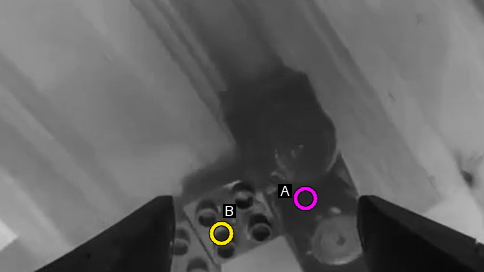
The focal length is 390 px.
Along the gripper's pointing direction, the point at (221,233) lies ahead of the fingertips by 4.0 cm.
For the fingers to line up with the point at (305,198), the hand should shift 1.3 cm to the right.
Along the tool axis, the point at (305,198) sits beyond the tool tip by 1.9 cm.
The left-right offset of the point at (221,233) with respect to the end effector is 1.6 cm to the left.
